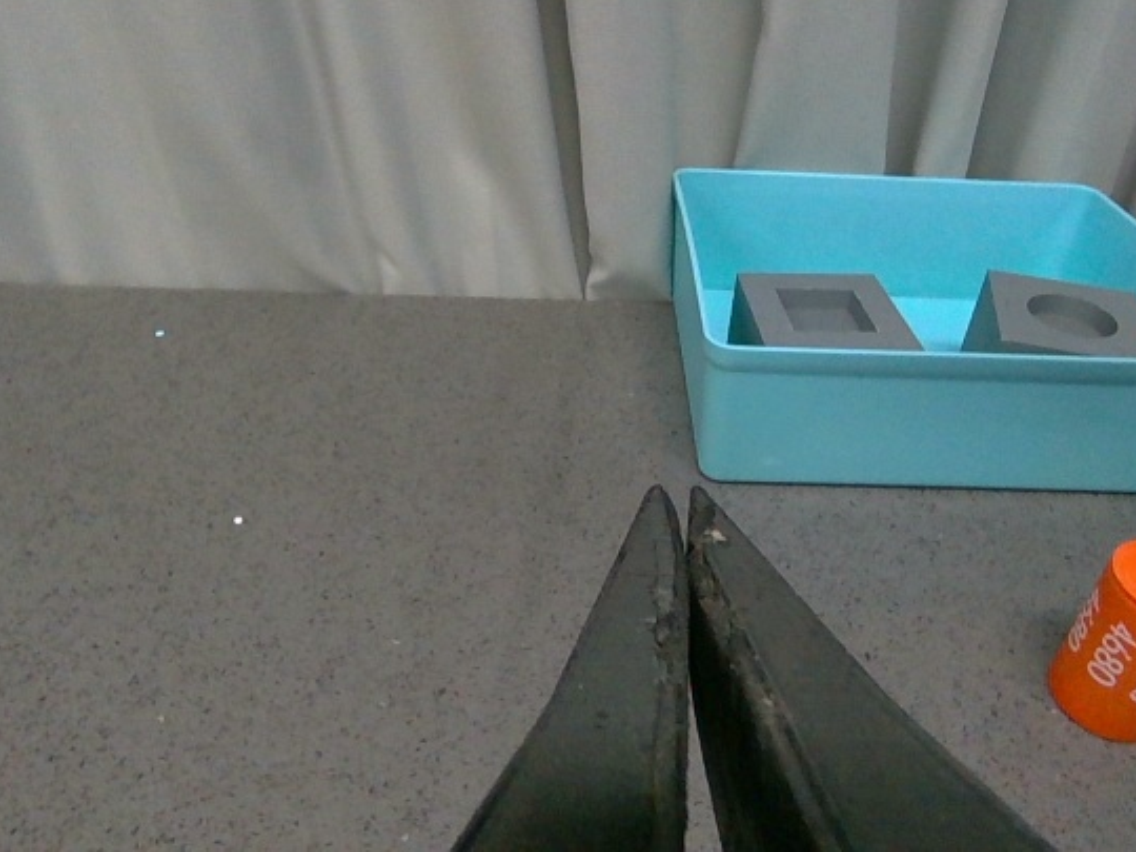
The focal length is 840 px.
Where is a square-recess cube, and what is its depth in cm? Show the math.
Position in the image: (783, 310)
Edge pixels: (733, 308), (899, 312)
Size in pixels = √((899 - 733)² + (312 - 308)²) = 166 px
True size ≈ 9.6 cm
Distance from the camera = focal length · true size / size in pixels = 840 · 9.6 / 166 = 48.6 cm
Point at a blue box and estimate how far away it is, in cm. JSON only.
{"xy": [1111, 436], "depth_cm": 45.5}
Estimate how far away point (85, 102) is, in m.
0.576
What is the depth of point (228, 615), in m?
0.401
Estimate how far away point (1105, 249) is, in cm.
59.7
